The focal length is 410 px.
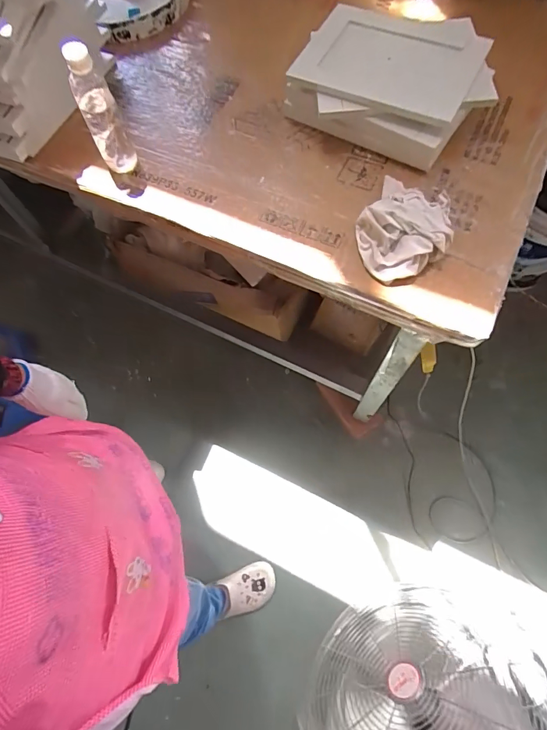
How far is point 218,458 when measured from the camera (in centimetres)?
127.2

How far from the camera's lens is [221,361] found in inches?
52.60

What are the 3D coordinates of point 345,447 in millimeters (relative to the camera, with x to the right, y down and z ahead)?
(225, 260, 1285)

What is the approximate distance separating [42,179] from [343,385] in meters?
0.792

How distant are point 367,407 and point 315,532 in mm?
413

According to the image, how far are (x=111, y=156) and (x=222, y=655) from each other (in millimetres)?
1219

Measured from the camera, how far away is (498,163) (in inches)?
25.92

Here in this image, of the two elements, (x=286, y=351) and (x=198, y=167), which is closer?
(x=198, y=167)

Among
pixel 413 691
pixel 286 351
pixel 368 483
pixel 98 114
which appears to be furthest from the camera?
pixel 368 483

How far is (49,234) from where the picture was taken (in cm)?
118.1

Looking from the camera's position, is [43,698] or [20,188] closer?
[43,698]

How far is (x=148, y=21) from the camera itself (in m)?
0.742

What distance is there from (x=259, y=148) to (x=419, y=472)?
99.1 centimetres

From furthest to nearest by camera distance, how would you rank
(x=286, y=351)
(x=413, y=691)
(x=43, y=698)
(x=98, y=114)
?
(x=286, y=351) → (x=413, y=691) → (x=98, y=114) → (x=43, y=698)

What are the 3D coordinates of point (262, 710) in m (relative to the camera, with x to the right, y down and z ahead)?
(-0.027, 0.879, 1.045)

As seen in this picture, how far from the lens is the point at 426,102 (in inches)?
28.15

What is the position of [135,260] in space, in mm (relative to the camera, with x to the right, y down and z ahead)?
(-401, -303, 1190)

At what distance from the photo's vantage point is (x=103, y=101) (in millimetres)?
577

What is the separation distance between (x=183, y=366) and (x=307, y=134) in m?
0.835

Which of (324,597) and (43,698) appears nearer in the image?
(43,698)

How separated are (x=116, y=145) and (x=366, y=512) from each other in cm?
109.7

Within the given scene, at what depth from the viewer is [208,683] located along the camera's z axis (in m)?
1.081

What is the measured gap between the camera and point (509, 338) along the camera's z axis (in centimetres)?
130.3
